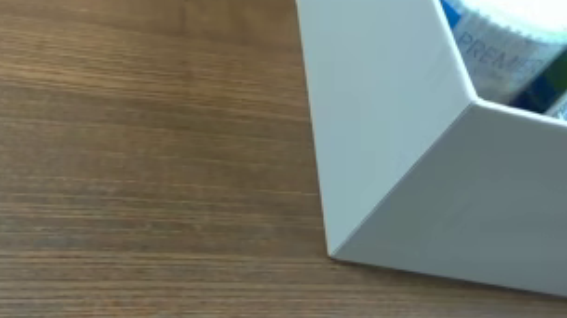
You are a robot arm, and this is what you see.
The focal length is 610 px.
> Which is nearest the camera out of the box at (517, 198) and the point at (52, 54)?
box at (517, 198)
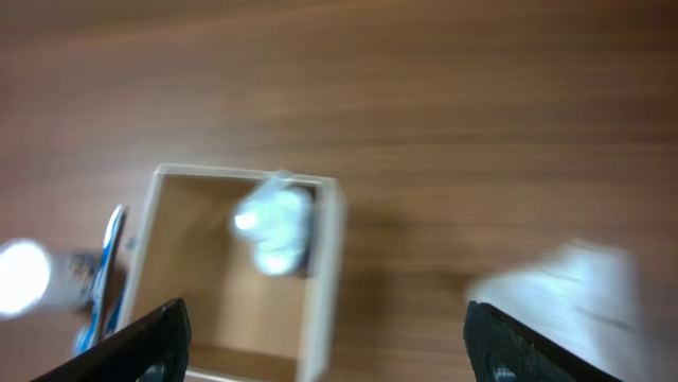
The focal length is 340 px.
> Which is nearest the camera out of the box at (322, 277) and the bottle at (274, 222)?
bottle
